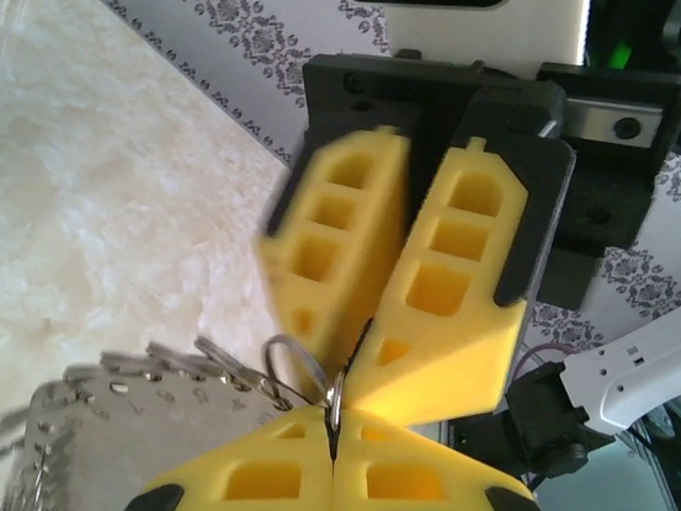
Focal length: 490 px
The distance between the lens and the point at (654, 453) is 0.932 m.
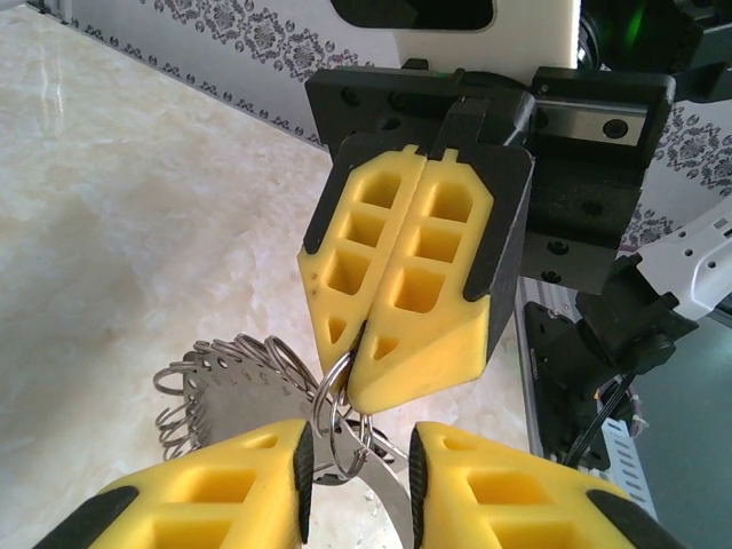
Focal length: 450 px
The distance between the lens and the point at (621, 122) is 0.116 m.
